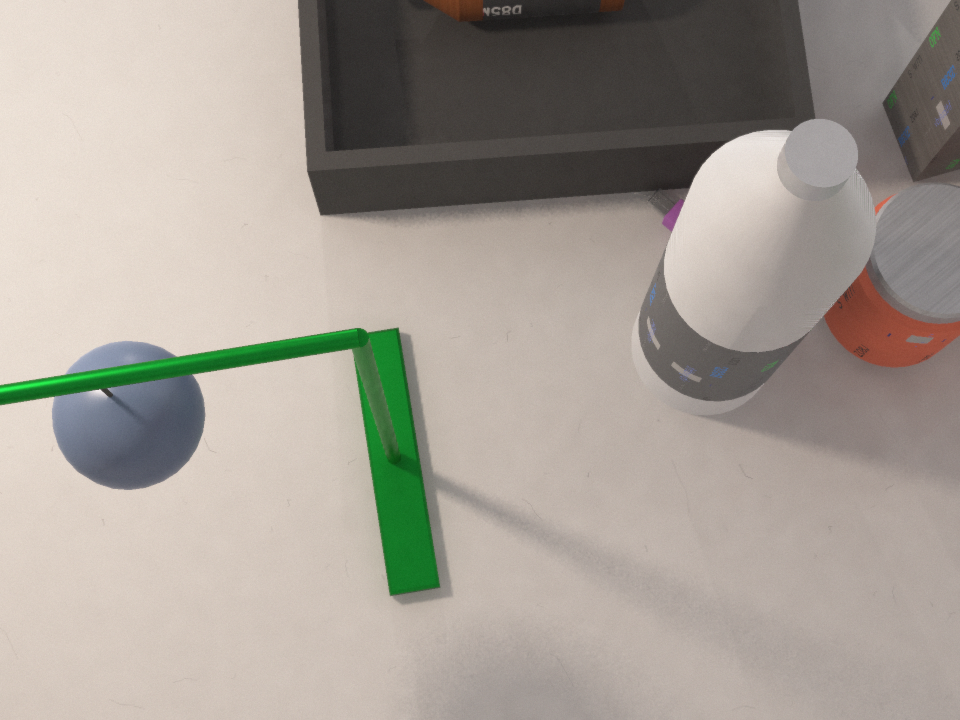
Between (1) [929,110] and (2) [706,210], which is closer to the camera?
(2) [706,210]

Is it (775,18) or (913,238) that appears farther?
(775,18)

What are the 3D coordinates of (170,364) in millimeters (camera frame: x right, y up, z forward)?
(-125, -2, 577)

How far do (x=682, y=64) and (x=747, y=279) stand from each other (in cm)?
32.6

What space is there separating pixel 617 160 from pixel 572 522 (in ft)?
0.72

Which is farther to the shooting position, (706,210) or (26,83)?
(26,83)

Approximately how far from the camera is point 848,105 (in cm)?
92.3

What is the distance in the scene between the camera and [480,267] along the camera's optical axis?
895 mm

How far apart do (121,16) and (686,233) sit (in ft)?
1.52

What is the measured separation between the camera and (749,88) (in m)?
0.92

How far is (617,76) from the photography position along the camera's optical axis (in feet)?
3.03

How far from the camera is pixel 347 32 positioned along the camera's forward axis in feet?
3.05

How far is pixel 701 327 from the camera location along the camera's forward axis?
714 mm

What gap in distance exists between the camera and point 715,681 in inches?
32.83

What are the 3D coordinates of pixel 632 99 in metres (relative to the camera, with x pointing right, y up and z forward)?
(0.098, 0.168, 0.919)

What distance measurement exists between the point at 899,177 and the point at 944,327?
0.501 feet

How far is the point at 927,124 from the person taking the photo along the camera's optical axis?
864mm

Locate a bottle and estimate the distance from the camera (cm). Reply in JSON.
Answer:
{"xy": [753, 264], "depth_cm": 63.2}
